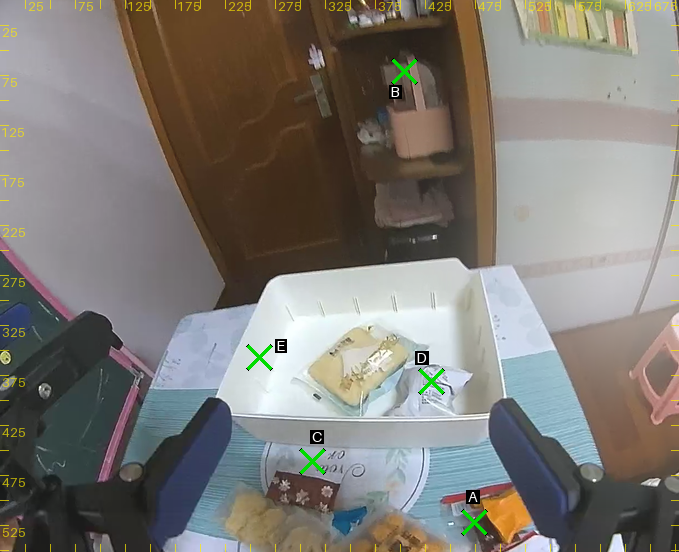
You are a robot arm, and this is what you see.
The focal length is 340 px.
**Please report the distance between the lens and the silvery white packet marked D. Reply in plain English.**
The camera is 33.8 cm from the silvery white packet marked D.

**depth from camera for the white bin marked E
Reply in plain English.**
46.0 cm, roughly.

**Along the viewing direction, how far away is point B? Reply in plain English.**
It's about 80.8 cm away.

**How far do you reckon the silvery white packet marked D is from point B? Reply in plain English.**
My estimate is 83.8 cm.

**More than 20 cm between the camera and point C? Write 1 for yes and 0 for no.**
1

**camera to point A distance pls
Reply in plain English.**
Close to 23.6 cm.

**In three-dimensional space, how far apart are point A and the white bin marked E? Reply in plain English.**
Best guess: 34.7 cm.

